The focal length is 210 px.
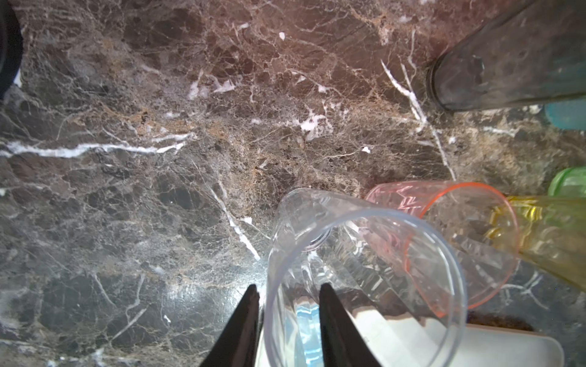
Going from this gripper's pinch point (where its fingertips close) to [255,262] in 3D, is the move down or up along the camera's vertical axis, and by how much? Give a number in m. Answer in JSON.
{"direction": "down", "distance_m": 0.033}

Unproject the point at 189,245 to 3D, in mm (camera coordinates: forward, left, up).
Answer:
(208, 99, -64)

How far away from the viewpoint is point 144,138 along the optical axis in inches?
7.68

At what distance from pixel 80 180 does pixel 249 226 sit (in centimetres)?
16.2

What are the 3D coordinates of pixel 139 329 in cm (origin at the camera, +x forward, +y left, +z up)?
(21.0, 15.0, -14.5)

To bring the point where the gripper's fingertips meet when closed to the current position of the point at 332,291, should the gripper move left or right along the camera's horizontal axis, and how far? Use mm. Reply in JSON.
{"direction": "right", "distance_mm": 20}

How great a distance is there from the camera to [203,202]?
0.206 m

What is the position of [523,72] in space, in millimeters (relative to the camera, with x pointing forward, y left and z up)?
(139, -160, 66)

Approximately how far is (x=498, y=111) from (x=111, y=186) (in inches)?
16.44

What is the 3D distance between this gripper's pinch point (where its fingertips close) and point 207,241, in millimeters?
141

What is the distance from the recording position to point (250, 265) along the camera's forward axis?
0.217 metres

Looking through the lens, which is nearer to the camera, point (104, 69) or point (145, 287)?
point (104, 69)

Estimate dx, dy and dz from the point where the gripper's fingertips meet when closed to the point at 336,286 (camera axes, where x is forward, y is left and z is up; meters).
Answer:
(0.055, -0.037, -0.023)

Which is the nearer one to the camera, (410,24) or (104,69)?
(104,69)

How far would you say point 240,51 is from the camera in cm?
19.8

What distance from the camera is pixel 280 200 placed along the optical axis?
0.215m

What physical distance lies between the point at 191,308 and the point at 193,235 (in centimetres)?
7.3

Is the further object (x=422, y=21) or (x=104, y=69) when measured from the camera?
(x=422, y=21)

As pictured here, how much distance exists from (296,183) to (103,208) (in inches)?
7.37

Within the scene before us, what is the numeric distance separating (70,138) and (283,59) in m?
0.210

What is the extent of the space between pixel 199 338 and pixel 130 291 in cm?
8.4

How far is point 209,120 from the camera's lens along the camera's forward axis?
200 mm

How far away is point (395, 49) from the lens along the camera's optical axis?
0.214m

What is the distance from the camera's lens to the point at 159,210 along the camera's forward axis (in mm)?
202

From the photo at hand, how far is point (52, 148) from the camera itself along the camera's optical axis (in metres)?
0.187
